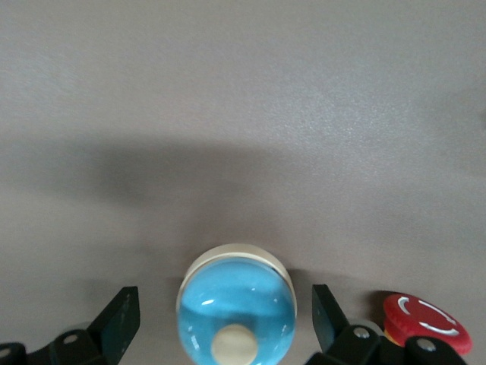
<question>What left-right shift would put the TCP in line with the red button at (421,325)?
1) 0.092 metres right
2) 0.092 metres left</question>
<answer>1)</answer>
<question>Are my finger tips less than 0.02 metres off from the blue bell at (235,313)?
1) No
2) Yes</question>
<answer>1)</answer>
